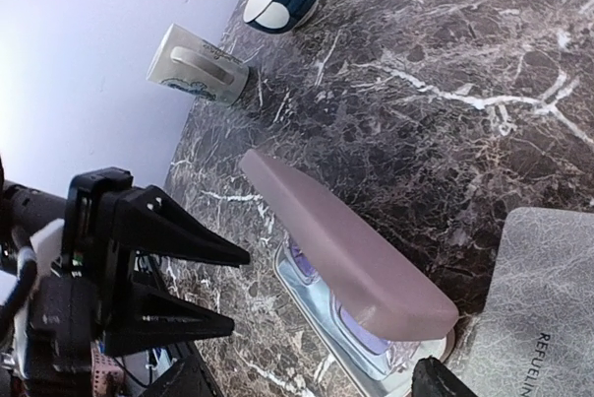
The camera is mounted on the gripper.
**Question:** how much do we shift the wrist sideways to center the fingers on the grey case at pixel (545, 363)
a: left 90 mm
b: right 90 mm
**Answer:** b

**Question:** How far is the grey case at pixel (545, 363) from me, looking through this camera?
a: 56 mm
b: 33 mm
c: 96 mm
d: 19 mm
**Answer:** c

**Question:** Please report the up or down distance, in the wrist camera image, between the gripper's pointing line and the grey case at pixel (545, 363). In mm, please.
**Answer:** Down 8 mm

